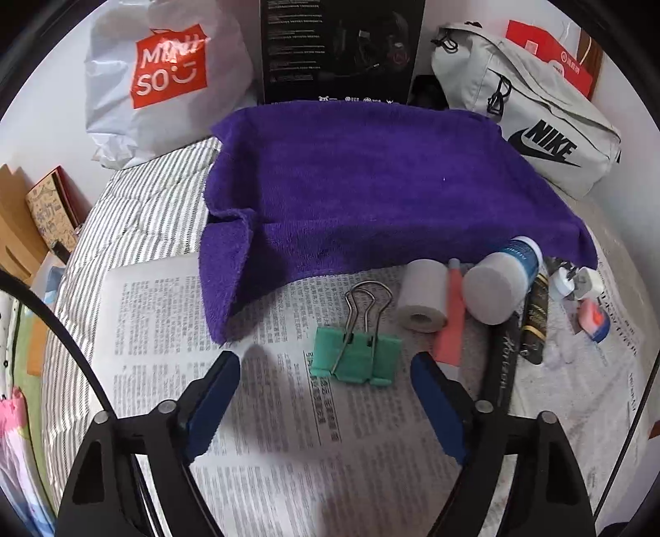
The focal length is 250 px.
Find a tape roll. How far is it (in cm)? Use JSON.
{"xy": [423, 300], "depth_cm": 11.8}
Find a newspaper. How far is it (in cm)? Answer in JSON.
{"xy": [263, 413], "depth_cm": 11.2}
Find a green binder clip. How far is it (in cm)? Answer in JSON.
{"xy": [356, 355], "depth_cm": 11.6}
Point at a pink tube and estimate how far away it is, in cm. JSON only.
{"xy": [451, 326], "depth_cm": 12.7}
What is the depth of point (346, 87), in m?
0.265
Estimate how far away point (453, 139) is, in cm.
25.5
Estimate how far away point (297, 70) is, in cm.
23.5
